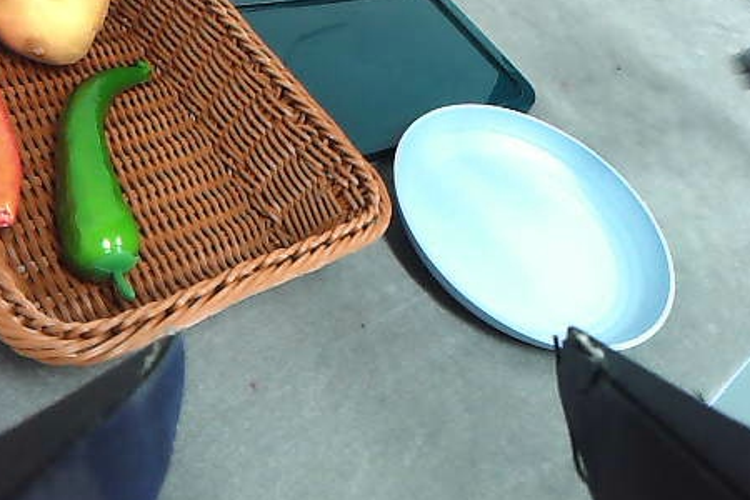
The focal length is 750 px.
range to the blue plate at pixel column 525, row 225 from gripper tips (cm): 39.7
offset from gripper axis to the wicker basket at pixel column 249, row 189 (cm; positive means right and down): (-7.0, 7.0)
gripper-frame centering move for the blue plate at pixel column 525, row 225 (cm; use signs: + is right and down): (10.3, 12.3)
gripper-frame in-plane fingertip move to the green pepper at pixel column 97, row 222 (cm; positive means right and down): (-12.5, 5.7)
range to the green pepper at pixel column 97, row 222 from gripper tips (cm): 24.5
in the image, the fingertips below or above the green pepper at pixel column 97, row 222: below
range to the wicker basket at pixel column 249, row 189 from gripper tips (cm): 30.2
